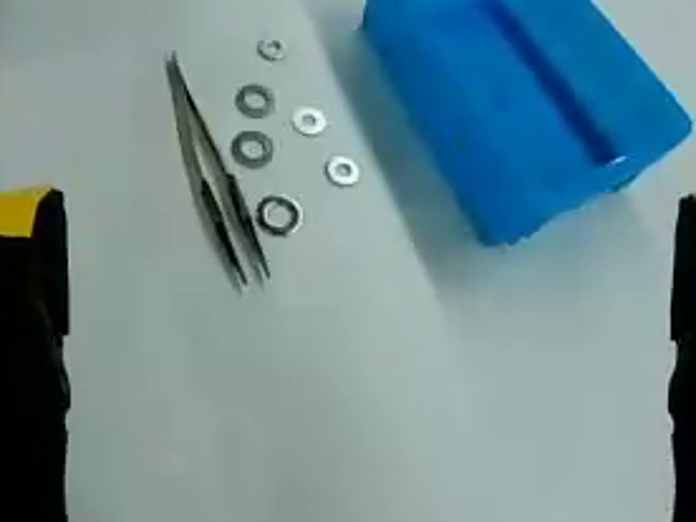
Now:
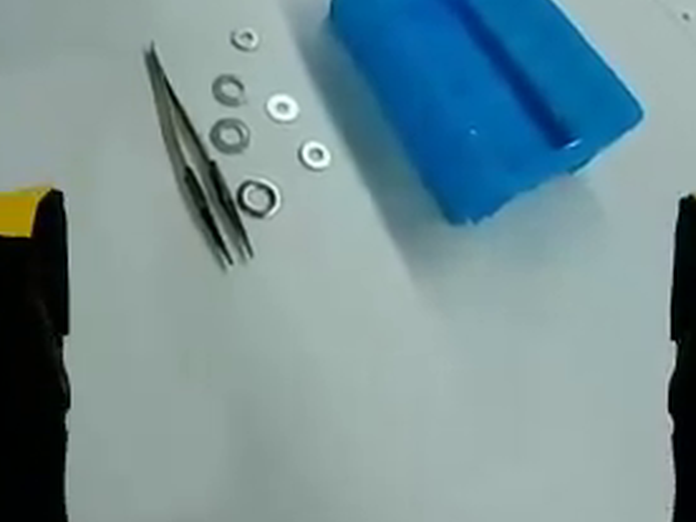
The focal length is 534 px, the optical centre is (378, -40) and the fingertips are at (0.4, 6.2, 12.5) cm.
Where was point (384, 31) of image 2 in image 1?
[417, 40]
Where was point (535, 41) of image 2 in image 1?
[578, 51]
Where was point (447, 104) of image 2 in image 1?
[485, 118]
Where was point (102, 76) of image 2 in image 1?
[123, 84]
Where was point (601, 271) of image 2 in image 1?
[644, 295]
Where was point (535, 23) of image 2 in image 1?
[578, 32]
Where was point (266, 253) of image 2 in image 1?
[284, 272]
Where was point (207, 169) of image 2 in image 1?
[225, 184]
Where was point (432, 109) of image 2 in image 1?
[468, 123]
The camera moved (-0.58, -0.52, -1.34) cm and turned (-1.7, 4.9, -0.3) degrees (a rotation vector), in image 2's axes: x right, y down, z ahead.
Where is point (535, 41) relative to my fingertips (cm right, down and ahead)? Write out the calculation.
In image 1: (578, 51)
Lens distortion: small
With the camera's turn undone = (578, 51) rotated by (1.7, -4.9, 0.3) degrees = (526, 33)
Shift in x = 526 - 535 = -9 px, too small to triangulate
Estimated depth: about 32.8 cm
Right of the camera: about 10.1 cm
Down from the camera: about 5.2 cm
From the fingertips = (right, down, depth) - fingertips = (10.1, 5.2, 32.8) - (0.4, 6.2, 12.5) = (9.7, -1.0, 20.3) cm
Is that point where the fingertips would close? no
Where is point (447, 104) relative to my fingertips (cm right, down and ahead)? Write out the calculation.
In image 1: (485, 118)
Lens distortion: too large to triangulate
Estimated depth: about 23.5 cm
Right of the camera: about 3.1 cm
Down from the camera: about 6.5 cm
From the fingertips = (right, down, depth) - fingertips = (3.1, 6.5, 23.5) - (0.4, 6.2, 12.5) = (2.7, 0.3, 11.0) cm
Is that point where the fingertips would close? no
